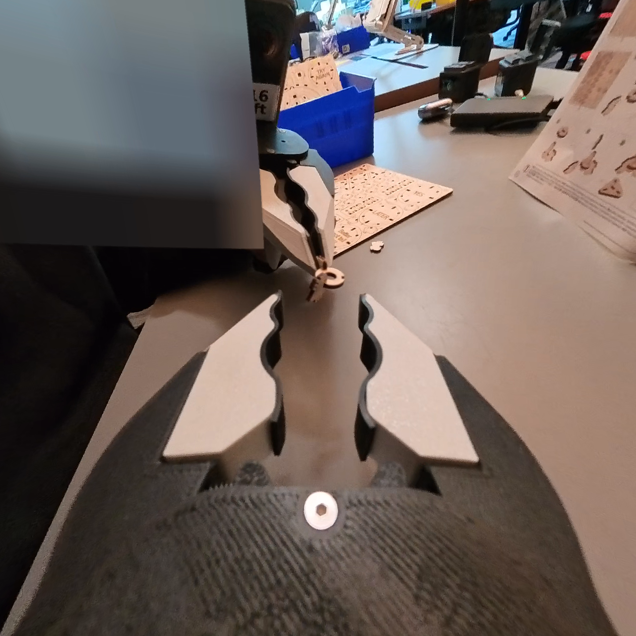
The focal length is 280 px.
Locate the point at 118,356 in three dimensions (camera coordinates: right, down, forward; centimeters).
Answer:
(-20.9, 3.9, 29.4)

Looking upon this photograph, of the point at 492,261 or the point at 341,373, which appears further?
the point at 492,261

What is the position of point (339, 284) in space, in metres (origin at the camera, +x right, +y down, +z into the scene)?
(0.013, -0.020, 0.157)

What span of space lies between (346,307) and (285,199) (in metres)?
0.105

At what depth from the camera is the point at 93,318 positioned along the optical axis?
0.283 metres

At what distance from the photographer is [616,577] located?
4.32 inches

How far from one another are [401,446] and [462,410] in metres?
0.021

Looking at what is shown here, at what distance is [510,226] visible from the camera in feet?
0.892

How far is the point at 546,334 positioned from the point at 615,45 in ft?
0.873

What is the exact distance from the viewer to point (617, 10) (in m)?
0.232

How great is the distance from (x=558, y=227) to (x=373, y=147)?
0.338 metres

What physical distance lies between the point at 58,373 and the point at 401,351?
0.932 feet

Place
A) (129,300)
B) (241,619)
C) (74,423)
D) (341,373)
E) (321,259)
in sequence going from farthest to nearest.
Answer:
(129,300) → (74,423) → (341,373) → (321,259) → (241,619)

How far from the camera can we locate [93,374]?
10.40 inches

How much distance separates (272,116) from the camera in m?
0.234

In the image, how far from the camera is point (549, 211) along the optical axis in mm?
272

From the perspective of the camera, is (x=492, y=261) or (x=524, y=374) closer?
(x=524, y=374)

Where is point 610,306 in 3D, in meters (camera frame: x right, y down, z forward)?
(0.205, -0.009, 0.189)

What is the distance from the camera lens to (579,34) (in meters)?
1.811

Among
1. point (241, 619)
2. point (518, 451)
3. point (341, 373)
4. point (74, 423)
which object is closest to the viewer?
point (241, 619)

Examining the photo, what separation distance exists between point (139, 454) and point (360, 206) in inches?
14.49

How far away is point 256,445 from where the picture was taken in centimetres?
6.9
